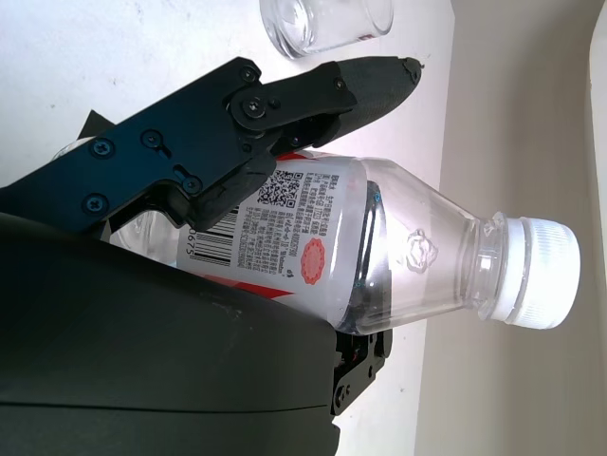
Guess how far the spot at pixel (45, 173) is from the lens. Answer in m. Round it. About 0.06 m.
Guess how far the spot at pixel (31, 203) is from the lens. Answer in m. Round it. About 0.06 m.
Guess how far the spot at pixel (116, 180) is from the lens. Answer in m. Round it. About 0.07 m.
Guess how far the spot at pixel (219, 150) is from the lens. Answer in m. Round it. About 0.08 m.
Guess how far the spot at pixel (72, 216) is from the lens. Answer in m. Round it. About 0.06 m.
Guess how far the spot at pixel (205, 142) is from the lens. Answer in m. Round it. About 0.08 m.
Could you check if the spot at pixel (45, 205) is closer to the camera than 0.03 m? No.
